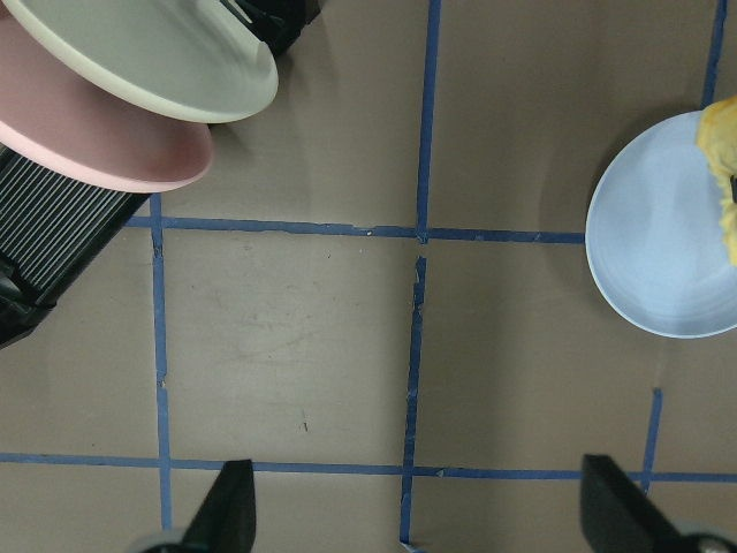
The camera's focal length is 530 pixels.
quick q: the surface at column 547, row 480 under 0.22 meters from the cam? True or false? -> false
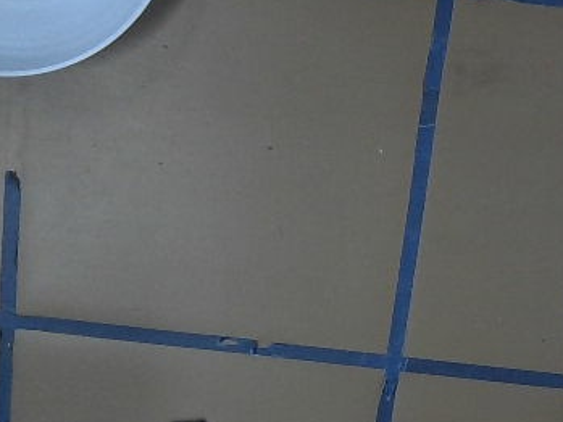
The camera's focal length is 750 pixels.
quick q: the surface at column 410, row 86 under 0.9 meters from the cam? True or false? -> true
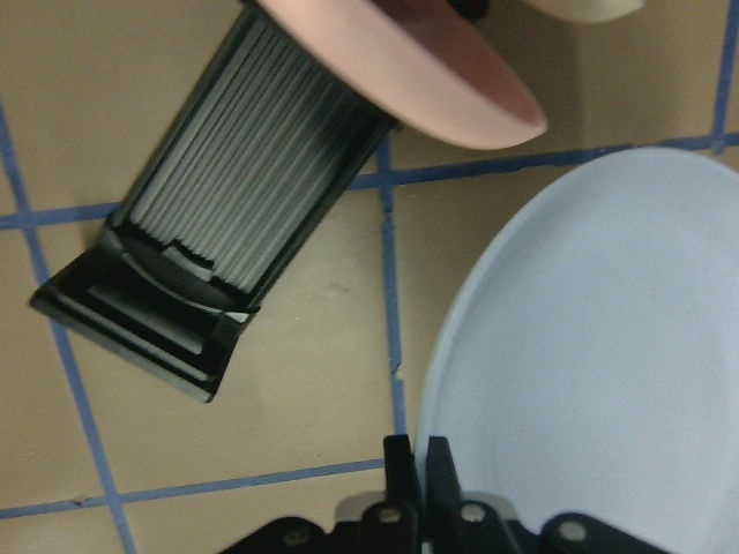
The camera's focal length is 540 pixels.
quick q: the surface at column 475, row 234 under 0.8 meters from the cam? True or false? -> true
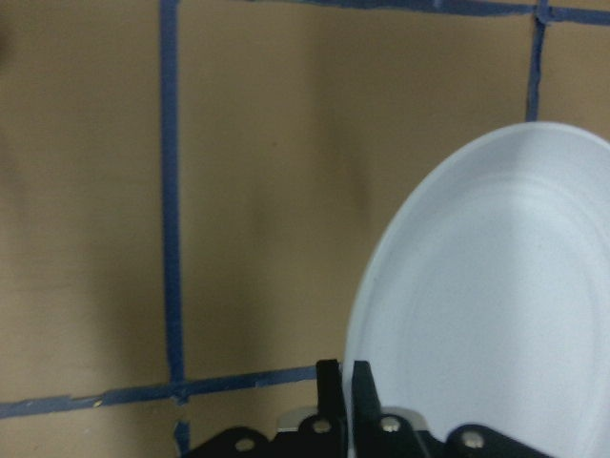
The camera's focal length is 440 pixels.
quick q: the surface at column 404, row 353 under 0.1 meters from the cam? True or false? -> false
